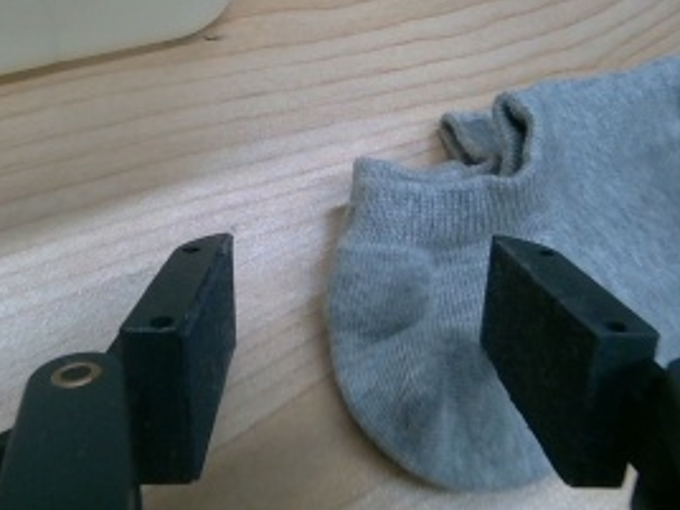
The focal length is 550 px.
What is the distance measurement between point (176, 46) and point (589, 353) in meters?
0.125

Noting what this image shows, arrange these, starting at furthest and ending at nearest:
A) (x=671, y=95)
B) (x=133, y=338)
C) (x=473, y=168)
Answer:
(x=671, y=95) > (x=473, y=168) > (x=133, y=338)

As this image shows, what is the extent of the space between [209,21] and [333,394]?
10.2cm

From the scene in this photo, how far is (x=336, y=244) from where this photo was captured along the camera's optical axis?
12.9 cm

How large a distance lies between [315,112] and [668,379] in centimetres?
10.8

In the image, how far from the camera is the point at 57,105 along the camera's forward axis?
0.125m

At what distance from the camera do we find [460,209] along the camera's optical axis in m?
0.119

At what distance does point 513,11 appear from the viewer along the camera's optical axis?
0.200m

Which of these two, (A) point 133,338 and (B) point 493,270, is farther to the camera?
(B) point 493,270

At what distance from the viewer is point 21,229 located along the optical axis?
11.0 cm

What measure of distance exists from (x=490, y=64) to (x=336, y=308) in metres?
0.115

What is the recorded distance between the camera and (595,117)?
6.52 inches

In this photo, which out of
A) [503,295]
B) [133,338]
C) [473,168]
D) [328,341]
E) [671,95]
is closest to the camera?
[133,338]

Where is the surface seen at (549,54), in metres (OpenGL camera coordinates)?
(0.072, 0.070, -0.194)

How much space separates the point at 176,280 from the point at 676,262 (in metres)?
0.138

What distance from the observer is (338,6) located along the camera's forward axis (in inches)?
6.76

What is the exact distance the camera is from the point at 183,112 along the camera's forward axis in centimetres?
13.5

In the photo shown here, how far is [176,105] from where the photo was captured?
13.6cm

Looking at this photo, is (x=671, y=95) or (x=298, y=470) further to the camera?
(x=671, y=95)

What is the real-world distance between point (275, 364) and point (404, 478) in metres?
0.035

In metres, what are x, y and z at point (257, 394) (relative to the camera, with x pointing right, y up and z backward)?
(-0.017, -0.028, -0.110)

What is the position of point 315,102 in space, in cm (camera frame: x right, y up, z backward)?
(-0.7, 4.2, -15.1)

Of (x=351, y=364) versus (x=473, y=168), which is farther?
(x=473, y=168)
